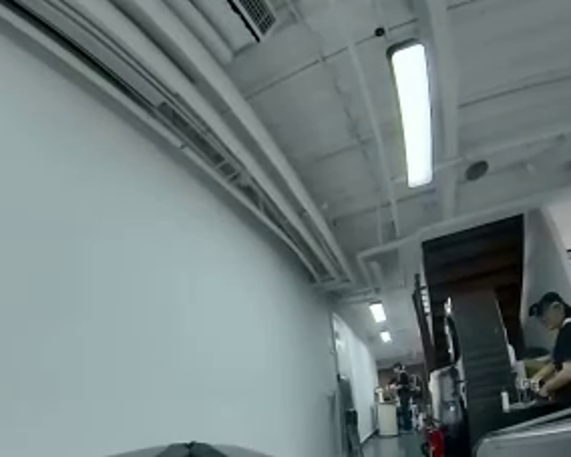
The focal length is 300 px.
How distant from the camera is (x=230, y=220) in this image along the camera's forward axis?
224.4 centimetres

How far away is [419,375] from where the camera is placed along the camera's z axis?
417.7 centimetres

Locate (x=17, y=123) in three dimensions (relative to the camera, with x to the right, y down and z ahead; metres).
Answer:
(-0.926, -0.449, 0.833)

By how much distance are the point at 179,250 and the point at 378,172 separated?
2009 millimetres

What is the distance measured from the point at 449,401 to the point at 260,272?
9.011 feet

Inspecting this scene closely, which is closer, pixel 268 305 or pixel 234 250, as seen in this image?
pixel 234 250

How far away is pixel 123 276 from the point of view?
3.545ft

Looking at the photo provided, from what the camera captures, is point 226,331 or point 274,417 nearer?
point 226,331

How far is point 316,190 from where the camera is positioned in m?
2.98

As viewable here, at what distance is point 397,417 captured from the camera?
3.98m

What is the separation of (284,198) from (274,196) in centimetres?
14.5

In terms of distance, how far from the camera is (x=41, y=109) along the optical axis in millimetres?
963

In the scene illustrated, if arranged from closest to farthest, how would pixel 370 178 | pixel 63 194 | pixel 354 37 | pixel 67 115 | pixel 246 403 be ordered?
pixel 63 194 < pixel 67 115 < pixel 246 403 < pixel 354 37 < pixel 370 178

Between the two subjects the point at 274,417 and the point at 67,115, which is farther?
the point at 274,417

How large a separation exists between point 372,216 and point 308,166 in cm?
110.7

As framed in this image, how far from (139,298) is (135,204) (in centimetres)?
46.7

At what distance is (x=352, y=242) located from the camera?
3867 millimetres

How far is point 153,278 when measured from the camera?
4.103ft

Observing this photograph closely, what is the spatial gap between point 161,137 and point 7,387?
5.234ft

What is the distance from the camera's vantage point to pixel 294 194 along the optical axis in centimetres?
236.1

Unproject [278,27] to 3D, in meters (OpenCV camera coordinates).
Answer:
(0.020, -1.141, 1.683)

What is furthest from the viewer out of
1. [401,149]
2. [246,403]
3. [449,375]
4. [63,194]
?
[449,375]

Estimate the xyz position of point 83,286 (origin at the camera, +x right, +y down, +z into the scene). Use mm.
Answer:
(-690, 182, 879)
